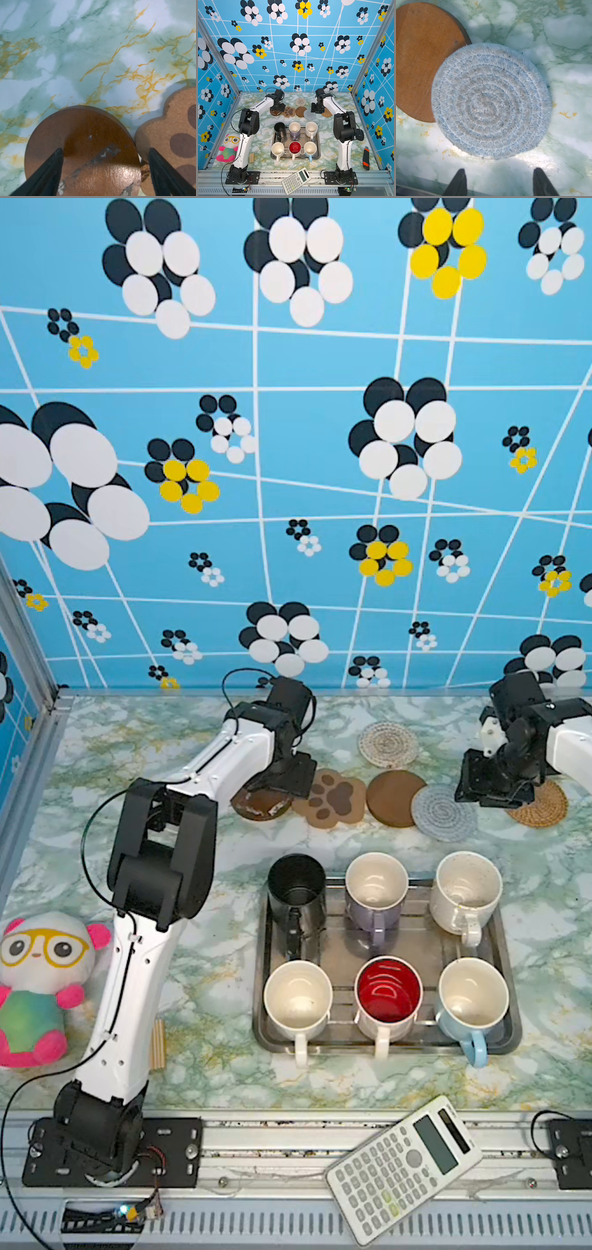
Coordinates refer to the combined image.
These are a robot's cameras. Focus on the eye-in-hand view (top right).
[request] Determine the physical width of the grey-blue coaster located at x=490, y=101. No need to be exact.
[reply] 0.11 m.
